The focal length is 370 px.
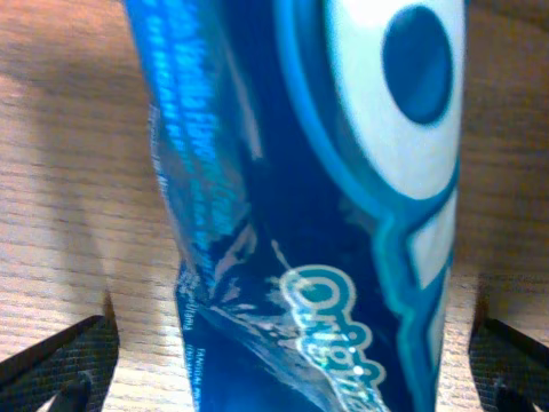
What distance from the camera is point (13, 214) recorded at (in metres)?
0.09

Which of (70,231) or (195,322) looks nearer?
(195,322)

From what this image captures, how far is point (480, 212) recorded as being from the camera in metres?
0.08

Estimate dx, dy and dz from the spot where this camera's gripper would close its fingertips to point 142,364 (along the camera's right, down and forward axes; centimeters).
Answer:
(-3.9, 0.9, 0.6)

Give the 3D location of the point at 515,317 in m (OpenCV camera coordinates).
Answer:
(0.061, 0.028, 0.091)

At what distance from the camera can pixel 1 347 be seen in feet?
0.33

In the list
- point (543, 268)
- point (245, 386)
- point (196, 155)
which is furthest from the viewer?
point (543, 268)

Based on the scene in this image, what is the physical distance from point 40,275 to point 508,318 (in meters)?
0.12

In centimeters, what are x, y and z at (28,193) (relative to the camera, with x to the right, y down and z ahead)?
(-5.6, -0.3, 8.6)

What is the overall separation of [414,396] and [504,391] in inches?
1.73

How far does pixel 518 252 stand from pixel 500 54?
4.5 cm

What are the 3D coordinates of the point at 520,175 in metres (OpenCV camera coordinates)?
(0.054, -0.007, 0.079)

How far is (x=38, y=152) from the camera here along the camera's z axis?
0.271 ft

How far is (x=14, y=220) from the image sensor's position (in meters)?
0.09

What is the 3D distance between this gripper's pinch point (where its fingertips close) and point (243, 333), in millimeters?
42

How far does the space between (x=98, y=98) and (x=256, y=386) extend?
64 millimetres

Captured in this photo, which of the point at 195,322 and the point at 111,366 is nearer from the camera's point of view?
the point at 195,322

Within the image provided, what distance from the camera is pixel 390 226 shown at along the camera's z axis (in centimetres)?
4.2

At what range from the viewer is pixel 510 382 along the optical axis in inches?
2.97

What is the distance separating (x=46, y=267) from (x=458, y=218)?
0.10m

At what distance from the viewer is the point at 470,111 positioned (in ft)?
0.24

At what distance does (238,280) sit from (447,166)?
0.098ft

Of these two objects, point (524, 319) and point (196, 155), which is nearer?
point (196, 155)

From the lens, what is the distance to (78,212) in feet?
0.28

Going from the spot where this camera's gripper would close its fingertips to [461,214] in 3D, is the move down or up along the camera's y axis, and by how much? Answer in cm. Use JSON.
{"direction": "up", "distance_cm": 3.2}

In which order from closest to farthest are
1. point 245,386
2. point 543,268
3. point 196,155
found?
point 196,155 → point 245,386 → point 543,268

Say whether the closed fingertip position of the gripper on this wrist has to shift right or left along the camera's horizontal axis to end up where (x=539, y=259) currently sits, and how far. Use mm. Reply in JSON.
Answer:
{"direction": "right", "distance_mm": 60}
